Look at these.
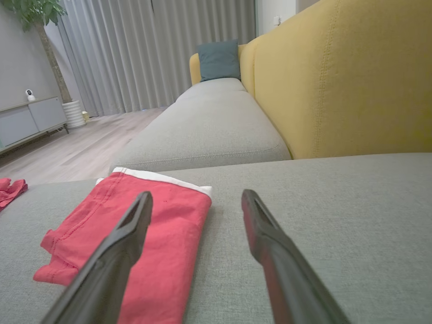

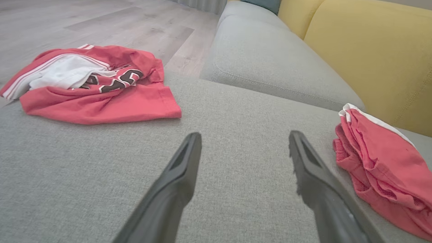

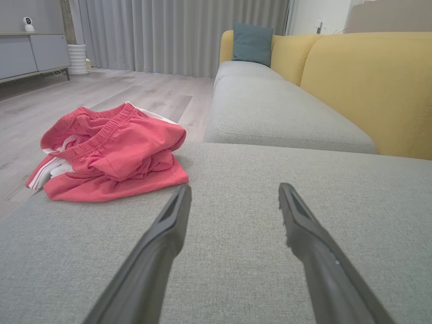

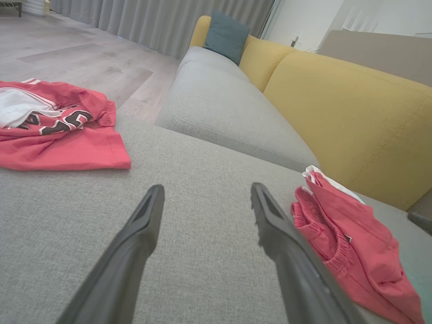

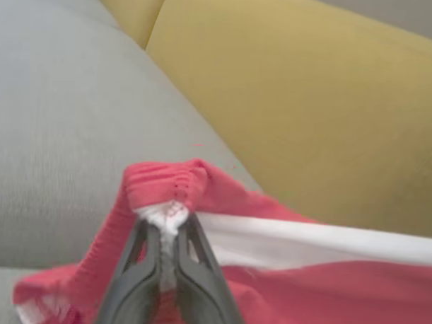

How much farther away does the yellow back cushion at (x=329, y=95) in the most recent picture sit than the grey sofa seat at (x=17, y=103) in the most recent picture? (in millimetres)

Around 207 mm deeper.

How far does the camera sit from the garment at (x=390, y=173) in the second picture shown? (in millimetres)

Roughly 228 mm from the viewpoint.

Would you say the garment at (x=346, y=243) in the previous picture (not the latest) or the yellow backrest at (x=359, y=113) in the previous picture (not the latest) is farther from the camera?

The yellow backrest is further.

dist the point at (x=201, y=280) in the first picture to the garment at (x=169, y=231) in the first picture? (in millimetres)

approx 57 mm

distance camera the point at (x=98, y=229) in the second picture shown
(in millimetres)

Depth: 192 mm.

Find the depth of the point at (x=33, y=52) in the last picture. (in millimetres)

It's roughly 612 mm from the lens.

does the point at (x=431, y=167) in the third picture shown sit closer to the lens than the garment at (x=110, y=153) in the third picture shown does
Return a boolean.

false

